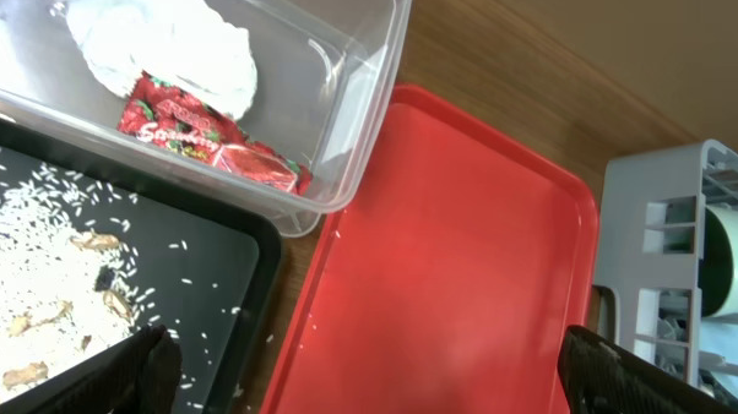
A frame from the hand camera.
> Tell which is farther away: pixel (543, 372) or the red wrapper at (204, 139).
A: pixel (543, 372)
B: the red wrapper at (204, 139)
A
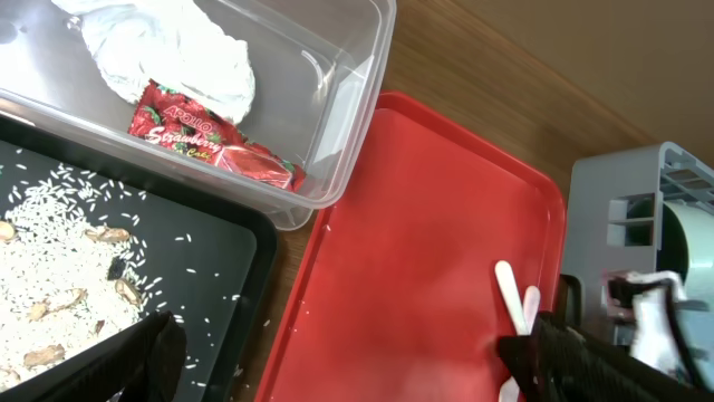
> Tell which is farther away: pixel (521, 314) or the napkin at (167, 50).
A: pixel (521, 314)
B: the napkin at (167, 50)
A
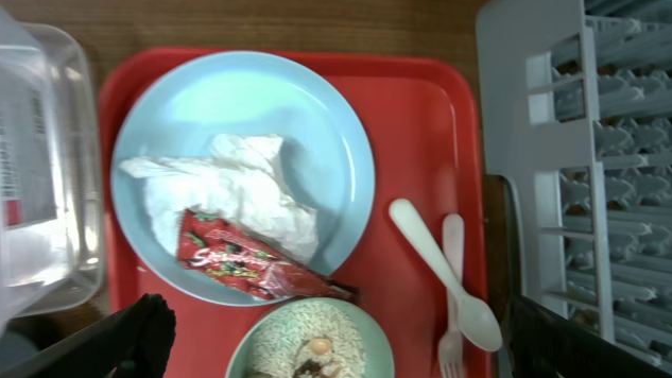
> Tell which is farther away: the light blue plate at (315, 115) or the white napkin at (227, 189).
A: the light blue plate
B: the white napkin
A
